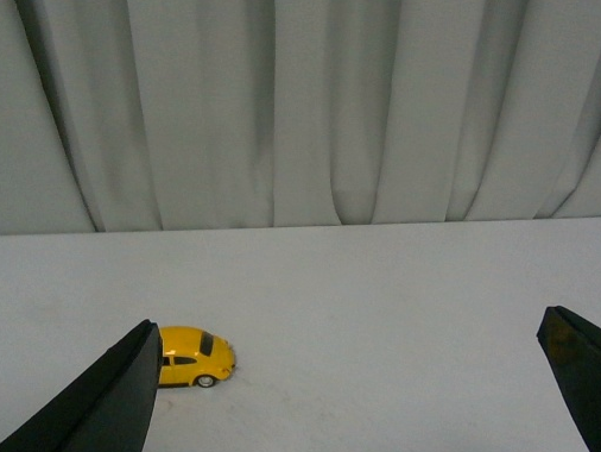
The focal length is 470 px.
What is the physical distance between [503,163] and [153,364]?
54.0 cm

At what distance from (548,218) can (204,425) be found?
1.667ft

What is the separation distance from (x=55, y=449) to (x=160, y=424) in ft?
1.13

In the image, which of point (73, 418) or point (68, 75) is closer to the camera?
point (73, 418)

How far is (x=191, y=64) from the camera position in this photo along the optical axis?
46.6cm

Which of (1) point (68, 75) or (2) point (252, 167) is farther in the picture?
(2) point (252, 167)

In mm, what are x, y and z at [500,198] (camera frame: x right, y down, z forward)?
(250, -35, 592)

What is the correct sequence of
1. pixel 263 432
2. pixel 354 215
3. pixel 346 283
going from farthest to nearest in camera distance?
pixel 354 215 > pixel 346 283 > pixel 263 432

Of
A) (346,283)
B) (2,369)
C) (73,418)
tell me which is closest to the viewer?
(73,418)

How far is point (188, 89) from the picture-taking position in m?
0.48

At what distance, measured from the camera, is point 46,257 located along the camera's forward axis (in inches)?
21.76

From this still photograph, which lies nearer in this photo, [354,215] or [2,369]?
[2,369]

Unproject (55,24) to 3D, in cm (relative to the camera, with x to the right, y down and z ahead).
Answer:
(-23.2, -19.1, 43.7)

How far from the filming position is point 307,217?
598 mm

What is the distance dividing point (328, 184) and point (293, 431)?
287 mm

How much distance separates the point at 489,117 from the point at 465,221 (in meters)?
0.15

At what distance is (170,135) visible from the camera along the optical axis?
20.18 inches

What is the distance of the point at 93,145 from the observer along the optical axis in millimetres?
520

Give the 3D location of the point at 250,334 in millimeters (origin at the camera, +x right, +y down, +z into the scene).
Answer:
(-49, 104, 456)

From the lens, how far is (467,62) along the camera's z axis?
470 mm

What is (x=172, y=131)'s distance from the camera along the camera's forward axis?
51.1 centimetres

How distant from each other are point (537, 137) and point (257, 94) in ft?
1.04

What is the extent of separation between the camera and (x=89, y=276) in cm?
52.4
